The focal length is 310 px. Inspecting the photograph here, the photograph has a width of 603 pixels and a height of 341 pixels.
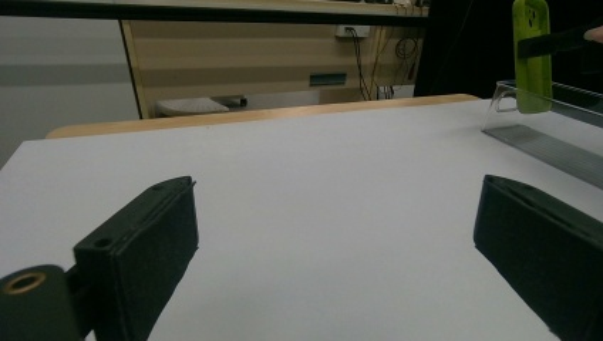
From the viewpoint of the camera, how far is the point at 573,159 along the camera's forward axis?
353 mm

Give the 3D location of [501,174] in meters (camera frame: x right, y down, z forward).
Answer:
(0.226, 0.004, 0.348)

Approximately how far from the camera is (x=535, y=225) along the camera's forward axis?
0.08m

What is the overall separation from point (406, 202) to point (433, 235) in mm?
45

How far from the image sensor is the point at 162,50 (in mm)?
1259

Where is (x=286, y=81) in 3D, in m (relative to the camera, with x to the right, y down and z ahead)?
(-0.077, -0.443, 1.534)

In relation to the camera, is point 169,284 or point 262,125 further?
point 262,125

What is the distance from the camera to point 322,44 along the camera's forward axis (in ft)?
4.92

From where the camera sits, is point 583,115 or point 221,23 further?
point 221,23

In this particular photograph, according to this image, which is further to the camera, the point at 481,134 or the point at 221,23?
the point at 221,23

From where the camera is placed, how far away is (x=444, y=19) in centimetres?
131.5

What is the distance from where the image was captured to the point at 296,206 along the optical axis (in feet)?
0.90

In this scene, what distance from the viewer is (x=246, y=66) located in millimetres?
1420

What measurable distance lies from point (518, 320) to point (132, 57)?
142.2cm

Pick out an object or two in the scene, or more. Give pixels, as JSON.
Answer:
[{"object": "clear tray", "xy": [548, 134]}]

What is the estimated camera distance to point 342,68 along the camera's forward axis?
1611 millimetres

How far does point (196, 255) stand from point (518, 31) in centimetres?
46.6

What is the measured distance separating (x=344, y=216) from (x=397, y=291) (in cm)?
8.1
